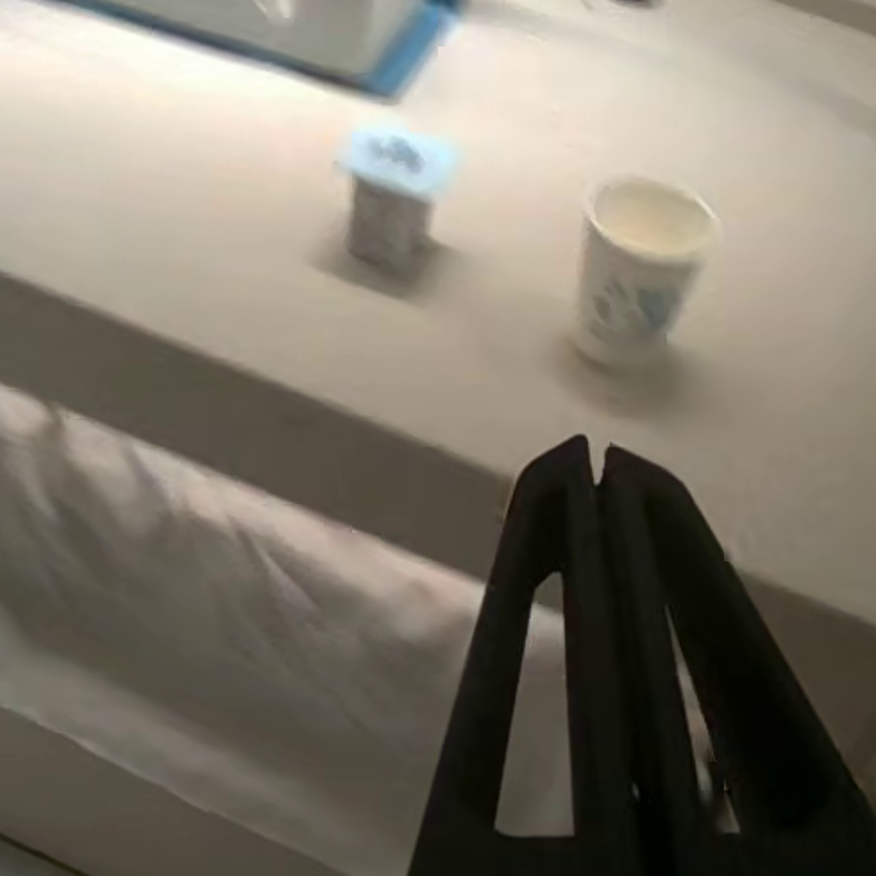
Operator: Need to know the nearer one: the white paper cup at 649,235 or the white cloth at 165,614. Answer in a sentence.
Robot: In the comparison between the white paper cup at 649,235 and the white cloth at 165,614, the closer to the camera is the white paper cup.
Operator: Does a 4 inches opening suffice to grasp the white paper cup at 649,235 across its width?
Robot: Yes
Operator: How long do you think the white paper cup at 649,235 is? Answer in a sentence.
Robot: Physically, the white paper cup at 649,235 is about 3.8 inches in length.
